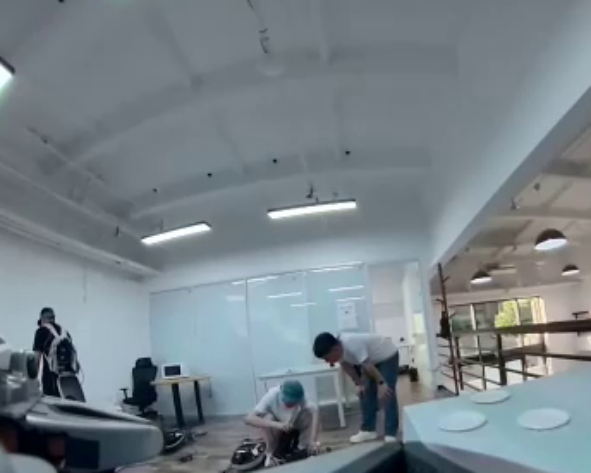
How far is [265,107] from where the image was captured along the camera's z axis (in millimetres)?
3198

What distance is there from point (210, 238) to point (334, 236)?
2348mm

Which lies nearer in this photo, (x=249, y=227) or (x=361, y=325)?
(x=361, y=325)

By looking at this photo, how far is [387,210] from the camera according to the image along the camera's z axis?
4.495 meters

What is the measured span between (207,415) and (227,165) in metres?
3.960

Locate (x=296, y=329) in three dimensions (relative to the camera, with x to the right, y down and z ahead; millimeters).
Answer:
(-45, 1479, 4202)

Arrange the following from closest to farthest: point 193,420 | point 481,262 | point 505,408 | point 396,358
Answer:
point 505,408 < point 396,358 < point 193,420 < point 481,262

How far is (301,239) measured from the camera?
4.729 metres

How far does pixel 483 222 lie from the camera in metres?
2.194

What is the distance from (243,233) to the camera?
16.761 feet

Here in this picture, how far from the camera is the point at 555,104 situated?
96.3 centimetres

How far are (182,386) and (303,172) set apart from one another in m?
4.008

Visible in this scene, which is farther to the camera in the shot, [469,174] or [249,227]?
[249,227]

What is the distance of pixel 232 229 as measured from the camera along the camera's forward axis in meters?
5.198

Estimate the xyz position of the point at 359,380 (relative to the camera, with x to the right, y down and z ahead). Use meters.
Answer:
(0.531, 1.343, 2.163)

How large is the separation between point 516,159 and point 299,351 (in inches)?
153.00

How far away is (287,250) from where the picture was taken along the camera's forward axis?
15.543 ft

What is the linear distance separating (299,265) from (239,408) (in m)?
2.611

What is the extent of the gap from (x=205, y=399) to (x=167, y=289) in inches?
84.94

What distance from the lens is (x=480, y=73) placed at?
185.7 centimetres

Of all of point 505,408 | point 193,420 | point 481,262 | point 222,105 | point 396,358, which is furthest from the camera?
point 481,262

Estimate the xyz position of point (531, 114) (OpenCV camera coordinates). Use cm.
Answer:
(133.4, -89.5, 119.5)

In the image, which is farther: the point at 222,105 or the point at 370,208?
the point at 370,208
